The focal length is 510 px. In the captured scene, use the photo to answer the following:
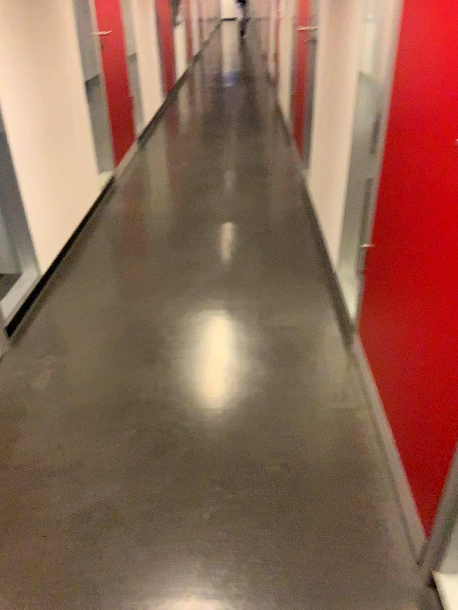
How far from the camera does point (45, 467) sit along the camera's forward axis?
1.66 metres

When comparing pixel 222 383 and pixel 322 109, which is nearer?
pixel 222 383

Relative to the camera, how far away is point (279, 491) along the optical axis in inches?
61.9

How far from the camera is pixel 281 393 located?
1964 millimetres

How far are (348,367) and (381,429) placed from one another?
17.7 inches

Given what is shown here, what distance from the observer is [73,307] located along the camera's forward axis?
252 centimetres

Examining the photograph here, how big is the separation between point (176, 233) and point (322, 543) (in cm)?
225

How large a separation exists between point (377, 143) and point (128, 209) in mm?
2335

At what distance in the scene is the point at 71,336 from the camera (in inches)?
90.8

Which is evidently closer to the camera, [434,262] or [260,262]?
[434,262]

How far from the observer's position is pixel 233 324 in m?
2.38

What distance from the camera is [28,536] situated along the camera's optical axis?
1453 millimetres

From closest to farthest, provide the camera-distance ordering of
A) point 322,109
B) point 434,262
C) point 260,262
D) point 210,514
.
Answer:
point 434,262
point 210,514
point 322,109
point 260,262

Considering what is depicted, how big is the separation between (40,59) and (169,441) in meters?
2.12

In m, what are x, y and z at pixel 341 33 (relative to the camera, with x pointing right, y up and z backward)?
(0.49, 1.15, -2.20)

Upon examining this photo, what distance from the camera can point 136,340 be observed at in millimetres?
2271

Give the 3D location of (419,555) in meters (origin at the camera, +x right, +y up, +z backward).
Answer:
(0.50, -0.67, -1.32)

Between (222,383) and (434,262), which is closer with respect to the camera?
(434,262)

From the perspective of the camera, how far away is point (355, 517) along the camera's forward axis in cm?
149

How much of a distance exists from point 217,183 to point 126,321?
2.07m

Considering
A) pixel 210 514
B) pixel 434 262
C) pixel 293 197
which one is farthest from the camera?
pixel 293 197

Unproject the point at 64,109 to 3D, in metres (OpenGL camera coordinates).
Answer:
(-0.98, 1.13, -3.05)

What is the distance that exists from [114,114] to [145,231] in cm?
186
